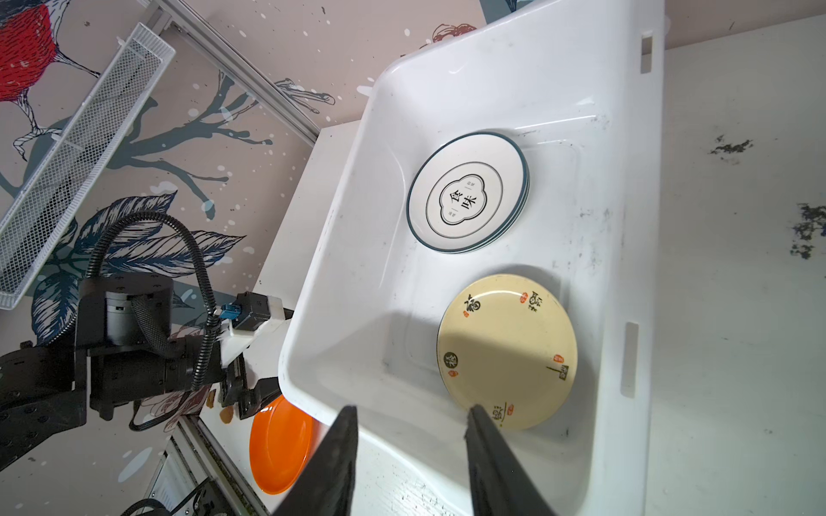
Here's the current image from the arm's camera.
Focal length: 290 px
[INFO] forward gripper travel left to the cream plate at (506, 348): 18.0 centimetres
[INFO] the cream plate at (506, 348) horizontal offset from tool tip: 10.7 centimetres right
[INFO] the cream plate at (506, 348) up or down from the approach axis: down
